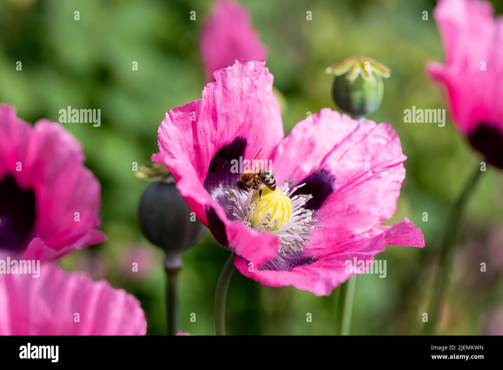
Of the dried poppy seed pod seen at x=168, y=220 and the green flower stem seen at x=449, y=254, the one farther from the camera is the green flower stem.
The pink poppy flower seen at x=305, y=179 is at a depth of 13 inches.
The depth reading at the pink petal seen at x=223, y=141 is 12 inches.
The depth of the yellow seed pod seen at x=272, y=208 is 13 inches.
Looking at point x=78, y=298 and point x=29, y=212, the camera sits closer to point x=78, y=298.
